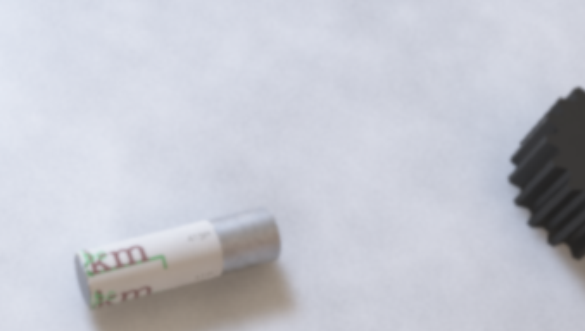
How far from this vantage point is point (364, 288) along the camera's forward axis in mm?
231

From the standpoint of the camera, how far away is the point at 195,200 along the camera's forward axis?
0.233m

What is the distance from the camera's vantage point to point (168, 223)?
227mm

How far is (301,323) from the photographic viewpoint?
221 millimetres

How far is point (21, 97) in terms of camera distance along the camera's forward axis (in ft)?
0.774

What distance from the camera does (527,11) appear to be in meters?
0.304

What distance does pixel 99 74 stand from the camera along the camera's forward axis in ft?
0.810

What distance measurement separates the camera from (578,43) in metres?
0.301

